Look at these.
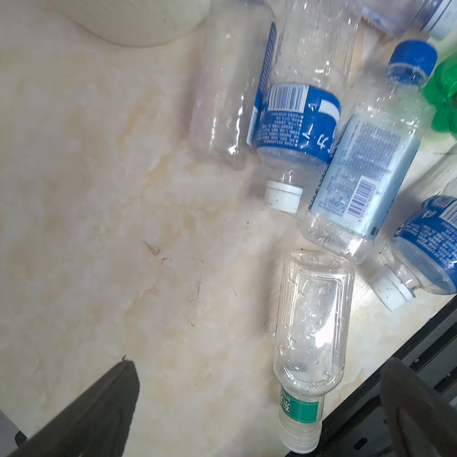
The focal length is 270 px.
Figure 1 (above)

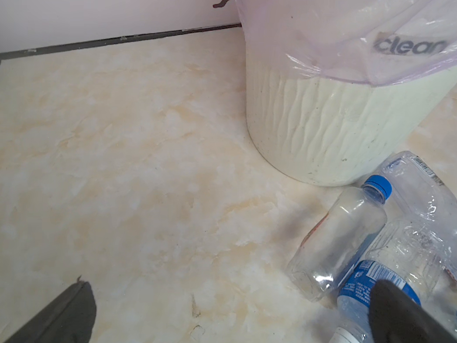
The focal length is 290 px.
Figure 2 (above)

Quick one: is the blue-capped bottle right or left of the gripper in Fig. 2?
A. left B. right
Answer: B
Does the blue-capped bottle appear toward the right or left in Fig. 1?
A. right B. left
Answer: A
